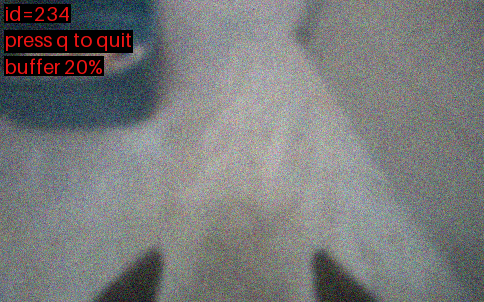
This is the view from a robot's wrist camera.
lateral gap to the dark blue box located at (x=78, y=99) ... 0.132 metres to the left
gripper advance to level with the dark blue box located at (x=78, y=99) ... 0.084 metres
